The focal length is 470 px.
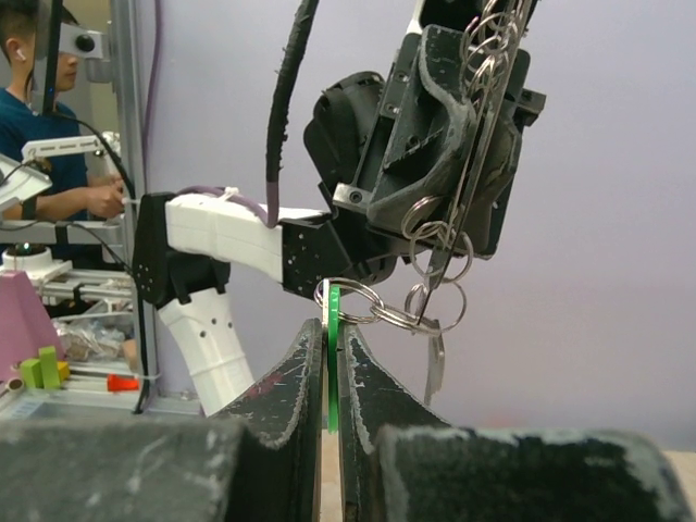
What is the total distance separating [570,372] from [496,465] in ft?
2.893

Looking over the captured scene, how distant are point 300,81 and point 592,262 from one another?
53.5 centimetres

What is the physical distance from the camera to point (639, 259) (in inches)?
29.37

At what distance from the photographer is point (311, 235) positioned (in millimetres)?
335

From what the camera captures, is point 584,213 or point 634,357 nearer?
point 584,213

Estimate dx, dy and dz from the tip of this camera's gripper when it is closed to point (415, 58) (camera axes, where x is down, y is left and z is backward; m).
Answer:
(-0.118, -0.037, -0.075)

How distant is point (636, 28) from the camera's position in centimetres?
64.9

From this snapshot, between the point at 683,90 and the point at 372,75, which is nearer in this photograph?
the point at 372,75

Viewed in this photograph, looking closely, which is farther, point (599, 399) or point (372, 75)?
point (599, 399)

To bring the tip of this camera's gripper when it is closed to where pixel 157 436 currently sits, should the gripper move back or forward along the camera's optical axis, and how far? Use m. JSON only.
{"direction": "back", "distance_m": 0.117}

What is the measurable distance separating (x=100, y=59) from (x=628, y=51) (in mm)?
743

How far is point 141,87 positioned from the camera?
68.8 centimetres

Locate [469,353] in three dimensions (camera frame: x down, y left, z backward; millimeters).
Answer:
(159, -207, -805)

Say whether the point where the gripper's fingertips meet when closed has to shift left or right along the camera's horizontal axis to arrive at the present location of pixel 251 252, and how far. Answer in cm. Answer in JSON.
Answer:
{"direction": "left", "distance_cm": 7.7}

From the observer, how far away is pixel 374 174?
0.247 m

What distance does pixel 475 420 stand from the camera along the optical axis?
0.843 meters

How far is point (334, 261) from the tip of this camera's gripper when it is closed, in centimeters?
17.8

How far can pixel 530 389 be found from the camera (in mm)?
822

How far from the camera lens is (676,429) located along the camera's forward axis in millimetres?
836

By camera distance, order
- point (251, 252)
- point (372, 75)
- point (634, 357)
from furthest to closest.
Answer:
point (634, 357), point (251, 252), point (372, 75)

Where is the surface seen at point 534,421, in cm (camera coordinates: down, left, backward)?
(28.8, -33.5, -84.0)

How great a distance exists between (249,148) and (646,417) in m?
0.825

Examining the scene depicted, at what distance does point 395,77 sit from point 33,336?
35.39 inches

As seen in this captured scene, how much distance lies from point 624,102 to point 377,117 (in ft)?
1.979

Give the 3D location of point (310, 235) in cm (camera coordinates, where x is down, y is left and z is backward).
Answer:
(-1.8, 2.7, -33.6)

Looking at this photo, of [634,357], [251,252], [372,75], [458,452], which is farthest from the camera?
[634,357]

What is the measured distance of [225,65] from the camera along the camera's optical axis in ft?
2.242
